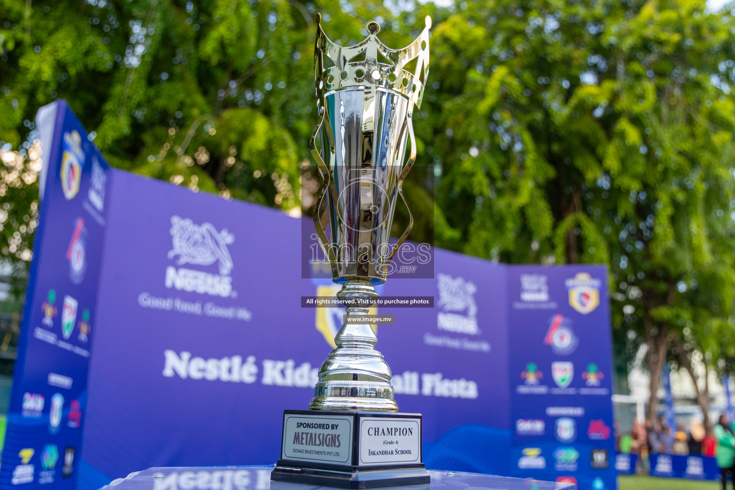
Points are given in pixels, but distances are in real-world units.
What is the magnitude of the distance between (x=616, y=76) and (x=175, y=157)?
5.99 meters

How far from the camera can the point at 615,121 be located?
7984 mm

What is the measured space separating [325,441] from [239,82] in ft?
18.6

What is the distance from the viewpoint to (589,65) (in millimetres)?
8047

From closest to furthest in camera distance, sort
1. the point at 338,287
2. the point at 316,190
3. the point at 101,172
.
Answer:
the point at 101,172, the point at 338,287, the point at 316,190

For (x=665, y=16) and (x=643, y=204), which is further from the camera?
(x=643, y=204)

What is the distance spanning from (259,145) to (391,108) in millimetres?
3946

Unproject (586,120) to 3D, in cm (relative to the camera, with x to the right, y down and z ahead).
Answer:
(296, -168, 761)

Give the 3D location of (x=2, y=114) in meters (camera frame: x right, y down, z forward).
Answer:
(-3.08, -1.10, 4.75)

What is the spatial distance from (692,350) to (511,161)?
8.18 meters

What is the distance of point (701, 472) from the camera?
968 centimetres

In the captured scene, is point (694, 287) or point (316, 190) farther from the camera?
point (694, 287)

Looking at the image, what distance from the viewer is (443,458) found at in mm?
5309

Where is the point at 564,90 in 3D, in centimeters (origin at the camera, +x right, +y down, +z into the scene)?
(269, -211, 768)

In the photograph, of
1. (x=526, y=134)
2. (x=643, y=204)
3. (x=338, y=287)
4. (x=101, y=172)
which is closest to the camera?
(x=101, y=172)

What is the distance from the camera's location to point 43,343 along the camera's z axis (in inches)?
115

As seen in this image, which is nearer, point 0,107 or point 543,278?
point 0,107

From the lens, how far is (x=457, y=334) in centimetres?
577

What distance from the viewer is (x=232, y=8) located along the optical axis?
5.40 metres

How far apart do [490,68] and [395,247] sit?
6890 mm

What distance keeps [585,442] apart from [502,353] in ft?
4.24

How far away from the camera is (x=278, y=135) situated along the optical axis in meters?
5.38

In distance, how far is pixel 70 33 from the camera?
5.14 metres
